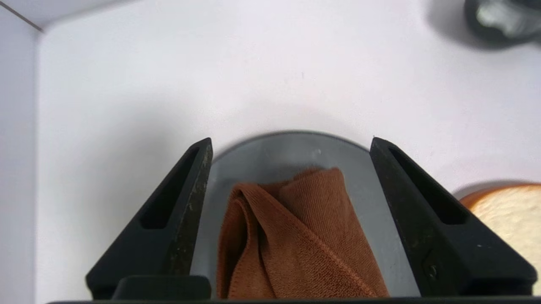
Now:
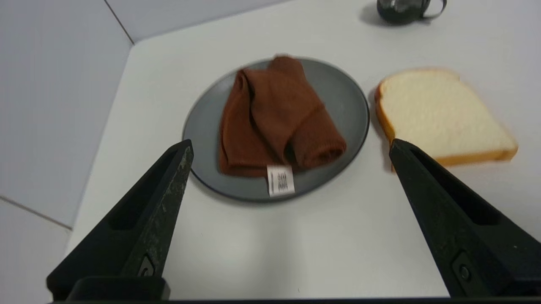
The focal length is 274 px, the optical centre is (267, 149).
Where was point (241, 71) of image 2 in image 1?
[239, 189]
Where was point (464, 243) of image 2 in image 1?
on the gripper
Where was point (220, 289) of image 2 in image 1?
out of view
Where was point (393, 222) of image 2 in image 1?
out of view
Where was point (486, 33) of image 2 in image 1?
out of view
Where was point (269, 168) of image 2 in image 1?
out of view
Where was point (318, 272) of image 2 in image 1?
out of view
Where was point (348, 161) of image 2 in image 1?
out of view
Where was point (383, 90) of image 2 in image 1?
hidden
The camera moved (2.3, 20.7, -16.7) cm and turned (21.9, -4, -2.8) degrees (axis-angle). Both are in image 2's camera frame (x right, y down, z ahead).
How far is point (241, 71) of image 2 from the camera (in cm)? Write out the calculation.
Same point in image 1: (239, 189)
Lens distortion: small
With the camera's turn undone = (239, 189) rotated by (-21.9, 4, 2.8) degrees = (251, 307)
Parallax in y = 307 - 71 = 236 px
Pixels from centre = 307 - 149 = 158 px
Depth = (focal length * move down - pixels from centre * move ahead) / parallax = (274 * 20.7 - 158 * (-16.7)) / 236 = (5671.8 - (-2638.6)) / 236 = 8310.4 / 236 = 35.2 cm
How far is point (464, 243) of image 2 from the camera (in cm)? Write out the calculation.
Same point in image 1: it moves with the camera, so can't triangulate
Depth: about 7.5 cm
